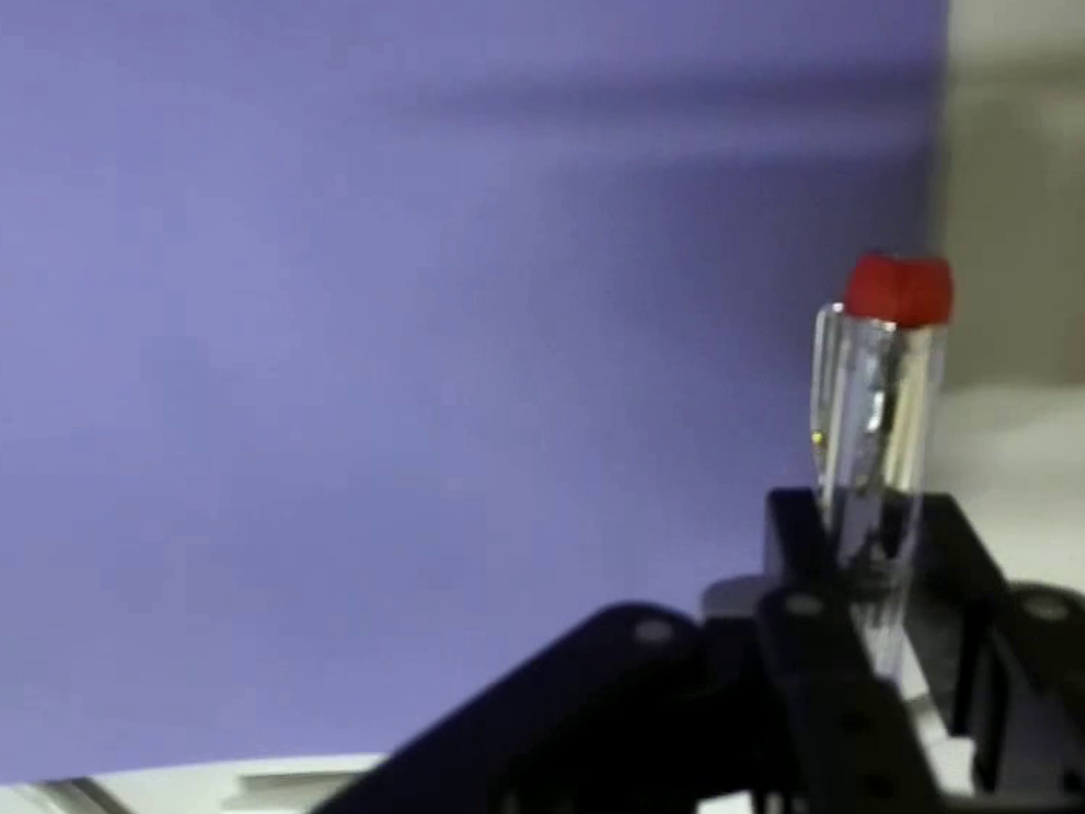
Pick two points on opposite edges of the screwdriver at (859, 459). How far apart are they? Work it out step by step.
True size ≈ 1.6 cm
Edge pixels: (814, 453), (922, 468)
Apparent size = √((922 − 814)² + (468 − 453)²) = 109 px
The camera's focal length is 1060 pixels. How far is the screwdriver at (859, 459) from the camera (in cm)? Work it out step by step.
Distance = focal length × true size ÷ apparent size = 1060 × 1.6 ÷ 109 = 15.6 cm
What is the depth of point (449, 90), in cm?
19.2
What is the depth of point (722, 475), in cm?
22.2
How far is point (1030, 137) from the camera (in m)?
0.196
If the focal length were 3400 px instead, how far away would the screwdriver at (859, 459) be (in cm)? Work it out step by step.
Distance = focal length × true size ÷ apparent size = 3400 × 1.6 ÷ 109 = 49.9 cm
